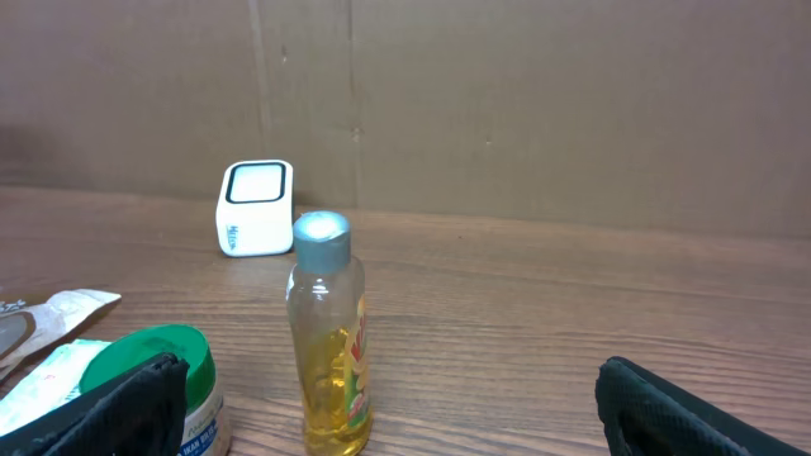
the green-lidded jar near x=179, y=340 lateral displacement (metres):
left 0.14
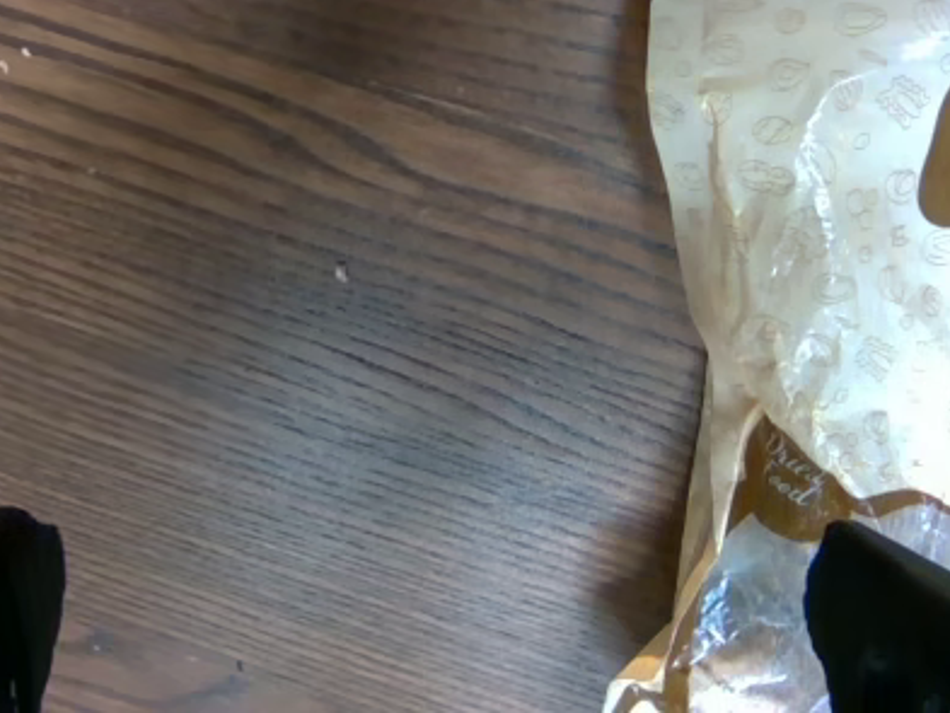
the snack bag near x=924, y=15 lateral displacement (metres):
right 0.07
